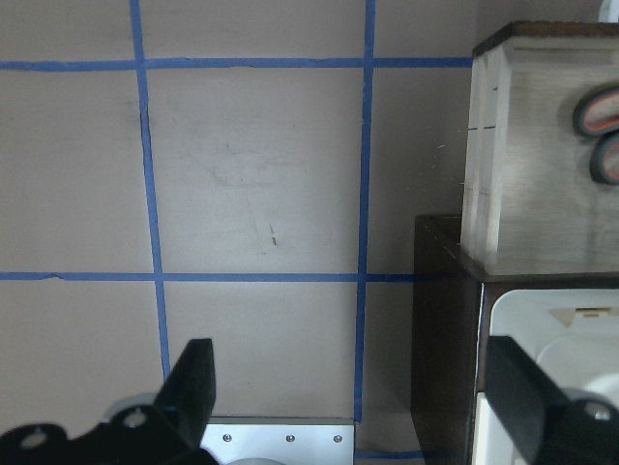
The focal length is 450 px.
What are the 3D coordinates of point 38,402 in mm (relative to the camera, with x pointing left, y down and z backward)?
(358, 220, -578)

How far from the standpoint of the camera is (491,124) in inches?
13.09

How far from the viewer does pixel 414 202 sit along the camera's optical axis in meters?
0.508

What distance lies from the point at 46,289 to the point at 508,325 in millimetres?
509

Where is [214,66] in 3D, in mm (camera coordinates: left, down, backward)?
(108, -173, -475)

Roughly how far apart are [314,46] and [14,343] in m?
0.506

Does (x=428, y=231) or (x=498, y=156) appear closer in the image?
(x=498, y=156)

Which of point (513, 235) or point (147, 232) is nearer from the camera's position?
point (513, 235)

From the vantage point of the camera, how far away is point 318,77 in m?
0.476

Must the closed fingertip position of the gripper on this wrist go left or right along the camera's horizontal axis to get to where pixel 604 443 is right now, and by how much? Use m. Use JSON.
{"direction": "right", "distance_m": 0.044}

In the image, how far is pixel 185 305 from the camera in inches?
21.34

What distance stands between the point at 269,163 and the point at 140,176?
0.145 metres

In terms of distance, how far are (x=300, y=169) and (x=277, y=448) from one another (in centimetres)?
35.2

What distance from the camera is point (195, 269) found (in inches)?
20.90

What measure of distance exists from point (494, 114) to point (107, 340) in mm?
498

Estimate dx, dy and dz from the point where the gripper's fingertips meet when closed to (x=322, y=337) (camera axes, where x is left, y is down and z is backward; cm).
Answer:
(0.5, 9.1, -39.1)

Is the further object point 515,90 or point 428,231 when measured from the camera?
point 428,231

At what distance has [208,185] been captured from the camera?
0.506 m

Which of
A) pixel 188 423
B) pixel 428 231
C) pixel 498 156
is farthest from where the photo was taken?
pixel 428 231

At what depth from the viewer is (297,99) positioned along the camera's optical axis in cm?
48.2

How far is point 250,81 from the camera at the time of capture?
0.478m

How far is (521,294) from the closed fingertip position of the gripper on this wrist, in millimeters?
195

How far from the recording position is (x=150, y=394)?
0.573 meters

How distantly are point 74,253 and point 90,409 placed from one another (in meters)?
0.209

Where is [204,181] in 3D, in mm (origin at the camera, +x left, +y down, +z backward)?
(126, -55, -505)

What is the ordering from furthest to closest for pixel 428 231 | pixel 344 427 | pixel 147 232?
pixel 344 427
pixel 147 232
pixel 428 231

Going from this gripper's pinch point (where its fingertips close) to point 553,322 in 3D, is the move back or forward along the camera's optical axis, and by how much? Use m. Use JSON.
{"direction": "forward", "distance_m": 0.122}
